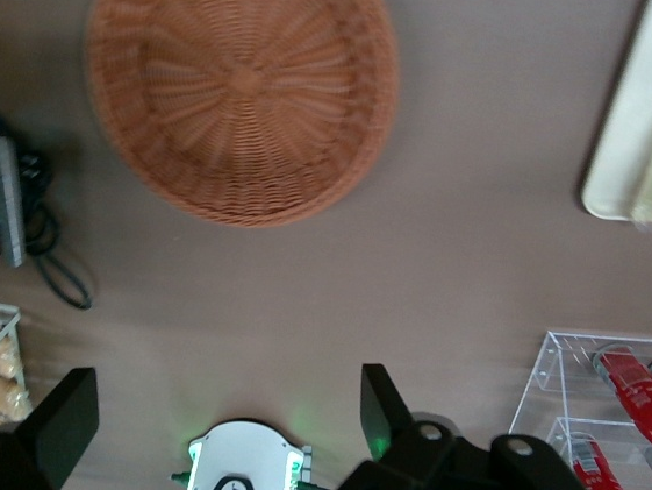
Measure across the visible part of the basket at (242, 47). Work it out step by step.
Real size ≈ 29.0 cm
Edges: (90, 79), (396, 79)
Size in pixels = 396 - 90 = 306 px
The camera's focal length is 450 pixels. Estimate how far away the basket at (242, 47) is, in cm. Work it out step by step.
Depth = focal length * real size / size in pixels = 450 * 29.0 / 306 = 42.6 cm
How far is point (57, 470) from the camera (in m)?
0.118
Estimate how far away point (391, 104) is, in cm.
41.7
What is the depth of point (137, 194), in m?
0.546
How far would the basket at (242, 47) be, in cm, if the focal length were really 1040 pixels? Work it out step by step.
Depth = focal length * real size / size in pixels = 1040 * 29.0 / 306 = 98.6 cm
